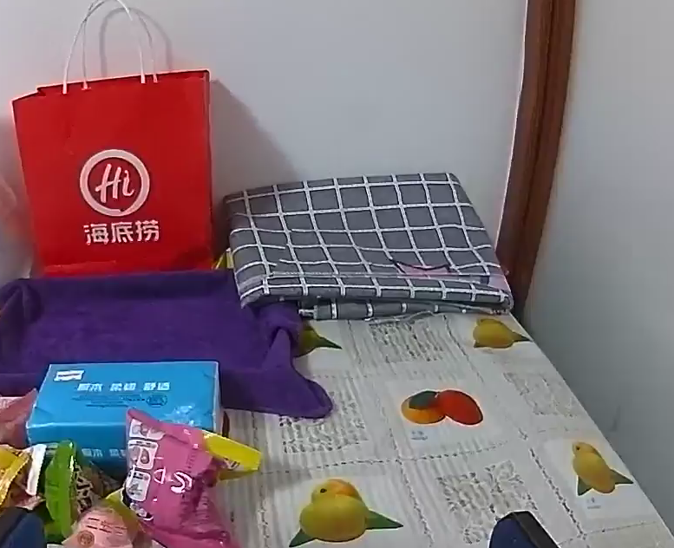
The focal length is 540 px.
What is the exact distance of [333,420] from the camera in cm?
47.8

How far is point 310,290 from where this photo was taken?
1.960 feet

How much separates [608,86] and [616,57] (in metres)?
0.043

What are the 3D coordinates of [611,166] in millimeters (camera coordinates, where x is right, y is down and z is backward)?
(369, -155, -641)

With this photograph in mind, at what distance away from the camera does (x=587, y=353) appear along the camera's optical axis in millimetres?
710

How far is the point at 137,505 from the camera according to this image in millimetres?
330

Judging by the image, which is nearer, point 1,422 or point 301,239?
point 1,422

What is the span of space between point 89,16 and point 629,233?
74.3 centimetres

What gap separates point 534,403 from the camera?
51.9cm

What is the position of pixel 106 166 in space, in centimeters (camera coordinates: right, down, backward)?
(-26.4, -13.4, -57.7)

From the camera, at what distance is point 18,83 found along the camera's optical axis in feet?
1.976

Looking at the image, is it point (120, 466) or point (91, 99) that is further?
point (91, 99)

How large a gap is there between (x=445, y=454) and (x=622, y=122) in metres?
0.486

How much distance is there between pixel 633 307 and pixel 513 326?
0.549ft

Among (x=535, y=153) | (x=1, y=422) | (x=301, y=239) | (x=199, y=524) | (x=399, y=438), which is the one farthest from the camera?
(x=535, y=153)

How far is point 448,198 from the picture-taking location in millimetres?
773

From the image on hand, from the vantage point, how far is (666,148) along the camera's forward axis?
539 mm

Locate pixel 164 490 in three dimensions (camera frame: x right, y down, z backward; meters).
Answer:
(-0.114, 0.142, -0.320)

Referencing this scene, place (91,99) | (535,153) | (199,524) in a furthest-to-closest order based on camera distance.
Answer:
(535,153) > (91,99) > (199,524)

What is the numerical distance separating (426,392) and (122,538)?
1.064 feet

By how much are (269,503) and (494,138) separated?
2.114 feet

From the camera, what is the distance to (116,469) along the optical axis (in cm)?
38.1

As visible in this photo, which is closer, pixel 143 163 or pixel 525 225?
pixel 143 163
